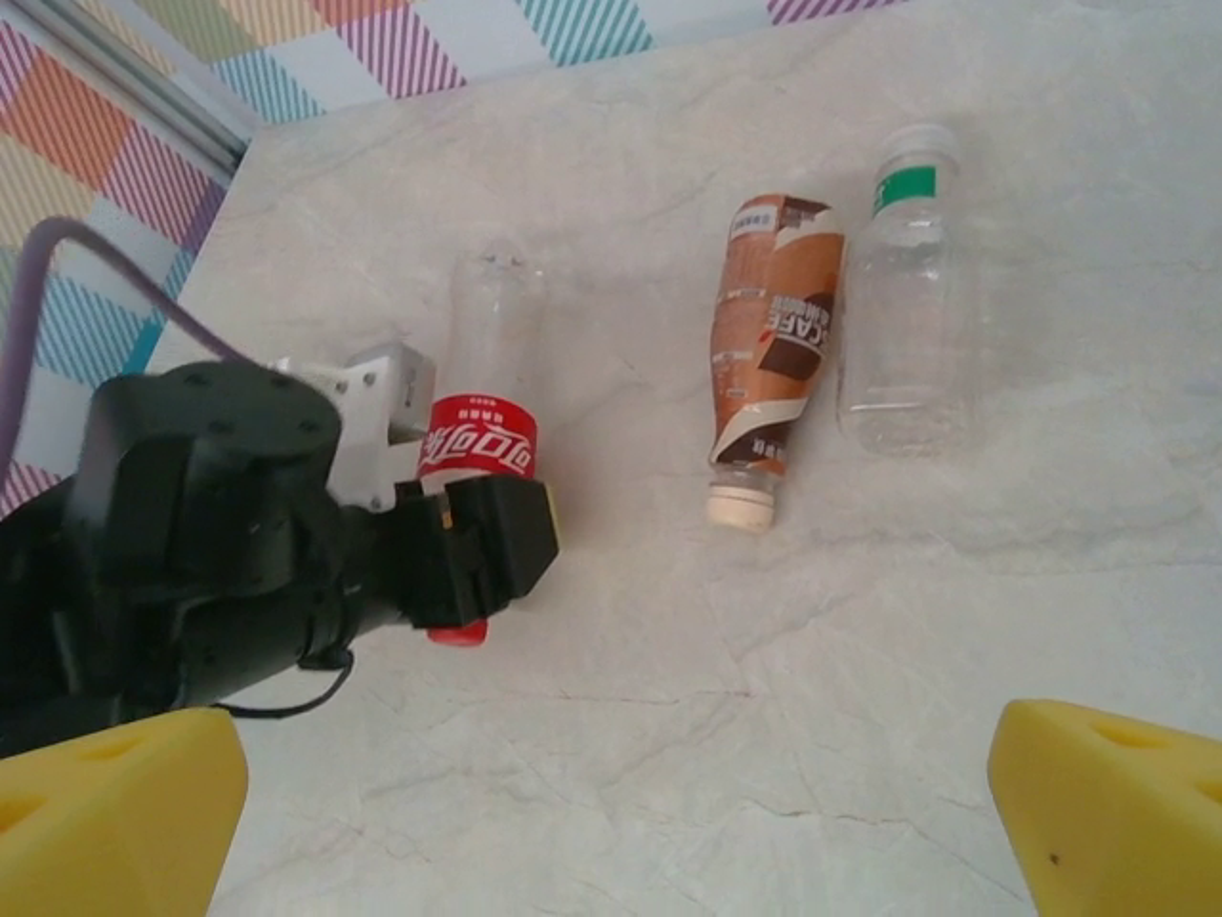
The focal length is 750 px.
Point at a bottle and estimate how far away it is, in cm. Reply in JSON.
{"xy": [905, 400], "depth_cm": 31.4}
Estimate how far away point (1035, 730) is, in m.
0.084
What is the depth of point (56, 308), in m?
0.690
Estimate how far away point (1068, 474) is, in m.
0.323
